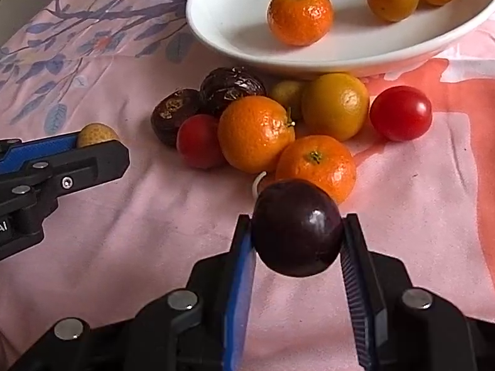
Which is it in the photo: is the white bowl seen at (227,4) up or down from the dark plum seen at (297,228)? Up.
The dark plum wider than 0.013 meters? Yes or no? Yes.
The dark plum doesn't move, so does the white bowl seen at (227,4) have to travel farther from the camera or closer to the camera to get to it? Closer.
